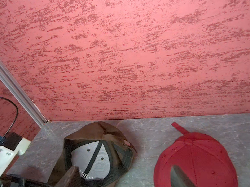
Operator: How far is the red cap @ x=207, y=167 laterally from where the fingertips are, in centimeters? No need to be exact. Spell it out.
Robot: Sixteen centimetres right
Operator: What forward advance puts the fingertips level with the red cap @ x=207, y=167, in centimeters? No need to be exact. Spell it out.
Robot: Thirteen centimetres
